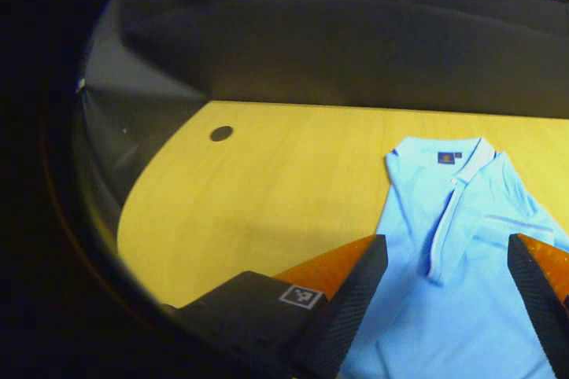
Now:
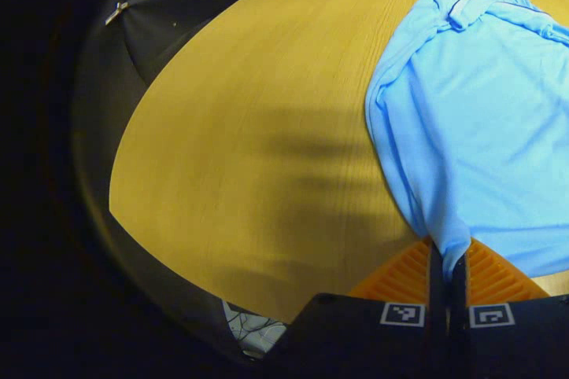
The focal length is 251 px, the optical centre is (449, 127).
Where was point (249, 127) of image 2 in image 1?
out of view
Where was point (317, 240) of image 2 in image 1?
out of view
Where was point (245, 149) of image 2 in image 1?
out of view
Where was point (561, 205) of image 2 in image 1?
out of view
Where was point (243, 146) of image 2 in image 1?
out of view
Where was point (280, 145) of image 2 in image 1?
out of view
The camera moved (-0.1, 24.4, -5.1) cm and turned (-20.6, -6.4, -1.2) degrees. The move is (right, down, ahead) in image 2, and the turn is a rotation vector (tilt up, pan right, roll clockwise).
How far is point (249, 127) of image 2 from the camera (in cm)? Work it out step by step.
Match in image 1: out of view, so can't triangulate
Depth by eye ≈ 19.2 cm
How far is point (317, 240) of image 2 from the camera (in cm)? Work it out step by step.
Match in image 1: out of view, so can't triangulate
Depth by eye ≈ 14.3 cm
